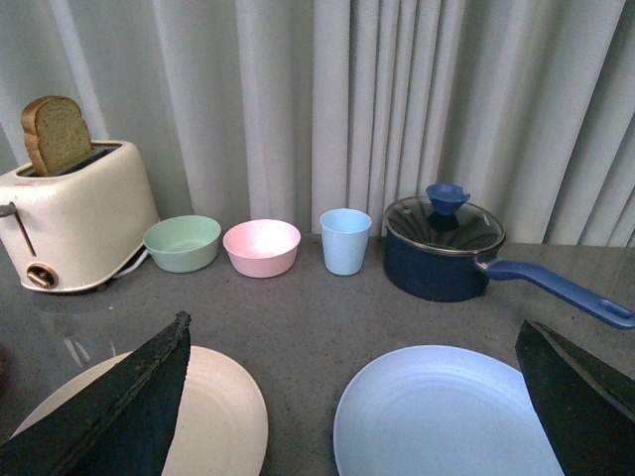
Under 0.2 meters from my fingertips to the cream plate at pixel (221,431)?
No.

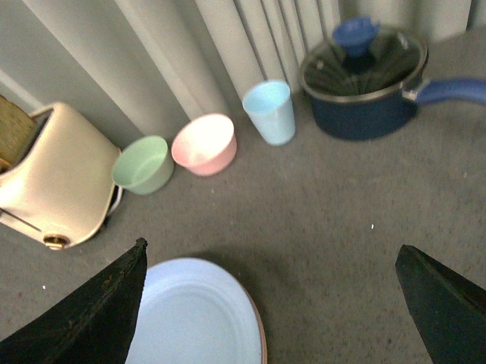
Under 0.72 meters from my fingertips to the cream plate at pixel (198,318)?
Yes.

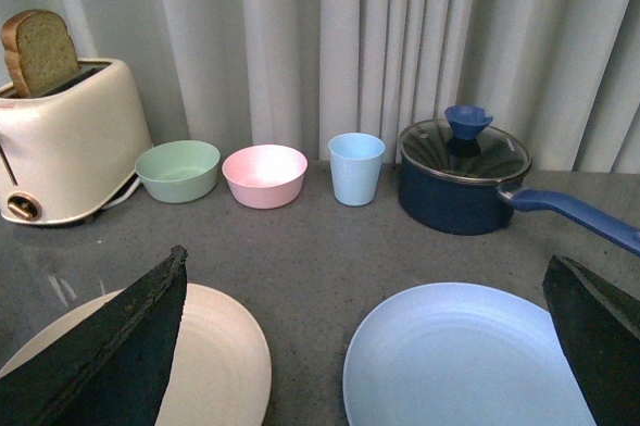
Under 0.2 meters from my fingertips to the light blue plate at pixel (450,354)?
No.

